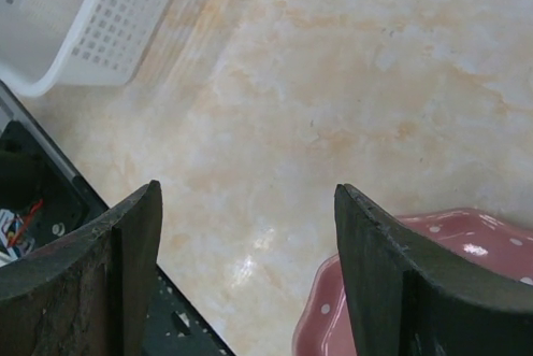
**Question:** Figure out whether the pink dotted plate @ (523, 255) lies left or right of the hand.
[a] left [b] right
**Answer:** b

**Question:** Advance the TCP 4.3 centimetres along its approach direction: would it remain short of the pink dotted plate @ (523, 255)?
[a] Yes [b] No
**Answer:** b

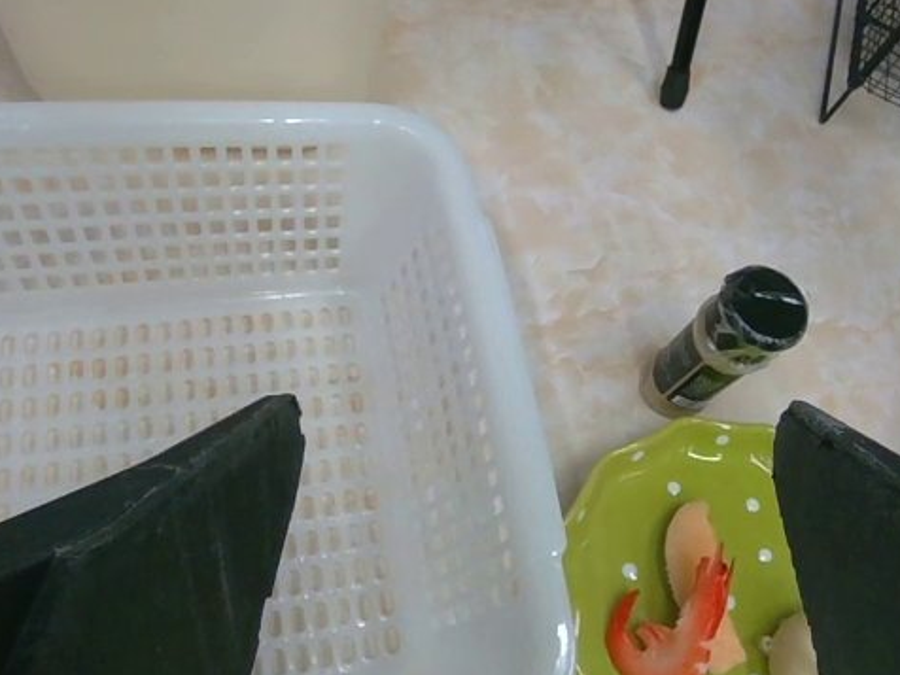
**Question:** Figure out whether the white basket @ (29, 278) lies left or right of the hand.
[a] right [b] left
**Answer:** b

**Question:** Advance the TCP 10 centimetres along its approach direction: would it remain short of the black-lidded jar @ (747, 326)?
[a] Yes [b] No
**Answer:** a

